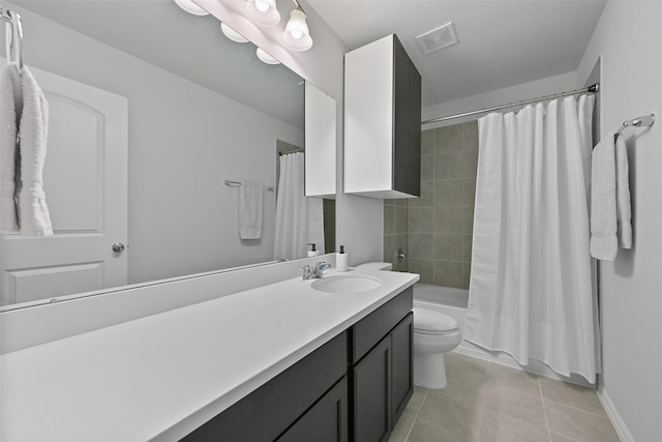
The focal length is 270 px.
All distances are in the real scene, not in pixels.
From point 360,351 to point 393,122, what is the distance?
1385 millimetres

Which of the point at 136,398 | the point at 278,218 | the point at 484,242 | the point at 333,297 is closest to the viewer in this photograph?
the point at 136,398

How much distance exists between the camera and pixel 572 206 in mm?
1824

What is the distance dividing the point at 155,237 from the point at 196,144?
1.23 feet

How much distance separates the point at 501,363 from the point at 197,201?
2413 mm

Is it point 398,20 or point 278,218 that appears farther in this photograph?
point 398,20

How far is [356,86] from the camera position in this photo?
1.89 metres

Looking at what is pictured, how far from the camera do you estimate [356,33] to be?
1892 millimetres

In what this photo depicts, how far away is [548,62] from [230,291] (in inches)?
116

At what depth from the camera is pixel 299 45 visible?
1450 mm

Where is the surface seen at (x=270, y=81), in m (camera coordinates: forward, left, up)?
(1.38, 0.31, 0.72)

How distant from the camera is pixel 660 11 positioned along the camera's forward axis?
3.45 feet

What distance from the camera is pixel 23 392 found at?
48 centimetres

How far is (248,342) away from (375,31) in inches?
82.1

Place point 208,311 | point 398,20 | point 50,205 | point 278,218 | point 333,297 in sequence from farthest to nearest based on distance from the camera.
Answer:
point 398,20, point 278,218, point 333,297, point 208,311, point 50,205

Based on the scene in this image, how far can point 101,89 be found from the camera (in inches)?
30.3

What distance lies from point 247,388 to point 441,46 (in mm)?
2419

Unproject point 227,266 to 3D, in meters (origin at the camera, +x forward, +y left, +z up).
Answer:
(1.15, 0.45, -0.20)

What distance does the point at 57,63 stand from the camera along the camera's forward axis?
0.70 metres

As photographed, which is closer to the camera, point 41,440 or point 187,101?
point 41,440

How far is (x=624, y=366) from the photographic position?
4.51ft

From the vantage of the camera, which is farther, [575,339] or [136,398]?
[575,339]

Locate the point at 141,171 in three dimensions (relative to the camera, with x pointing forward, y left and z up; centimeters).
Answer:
(86, 61, 16)
